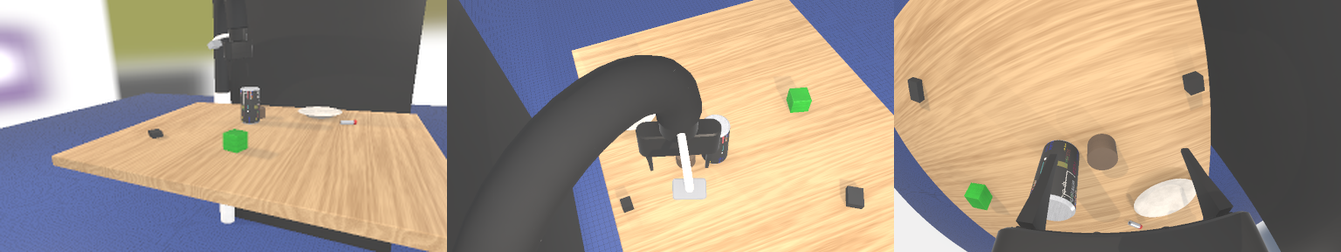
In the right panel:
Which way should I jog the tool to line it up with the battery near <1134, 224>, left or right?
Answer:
right
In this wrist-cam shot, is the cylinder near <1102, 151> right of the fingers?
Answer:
no
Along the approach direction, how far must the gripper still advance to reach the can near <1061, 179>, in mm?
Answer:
roughly 47 mm
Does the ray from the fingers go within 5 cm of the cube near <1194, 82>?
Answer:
no
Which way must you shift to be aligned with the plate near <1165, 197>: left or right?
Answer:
right
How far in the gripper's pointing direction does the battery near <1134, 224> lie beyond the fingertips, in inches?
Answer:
roughly 5.0 in
